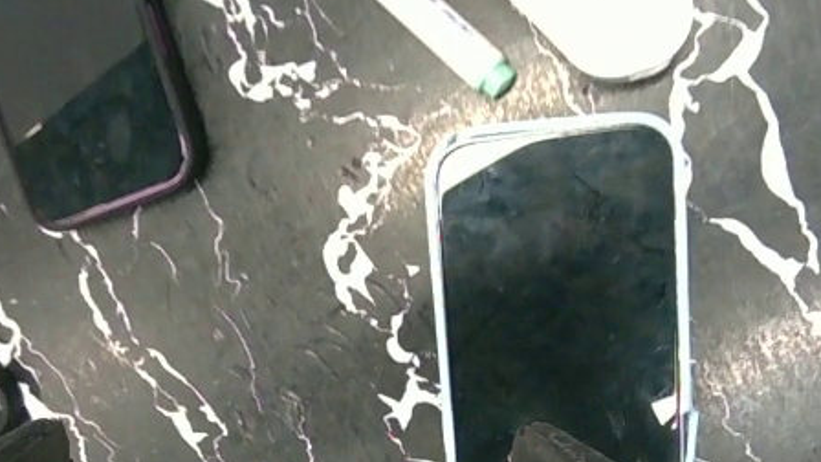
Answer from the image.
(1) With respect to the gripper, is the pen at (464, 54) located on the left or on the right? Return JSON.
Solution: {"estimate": "right"}
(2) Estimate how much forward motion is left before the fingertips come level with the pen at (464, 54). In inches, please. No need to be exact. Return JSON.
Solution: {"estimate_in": 5}
